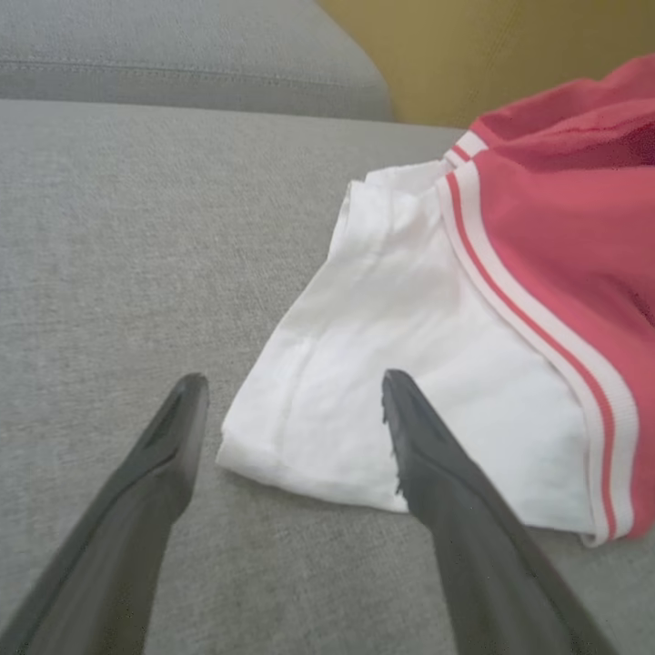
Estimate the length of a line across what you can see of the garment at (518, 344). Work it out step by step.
Physical size ≈ 16.2 cm
Edge pixels: (423, 166), (621, 536)
Size in pixels = √((621 − 423)² + (536 − 166)²) = 420 px
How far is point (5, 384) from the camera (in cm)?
12.5
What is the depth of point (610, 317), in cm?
16.3
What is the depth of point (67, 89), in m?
0.37
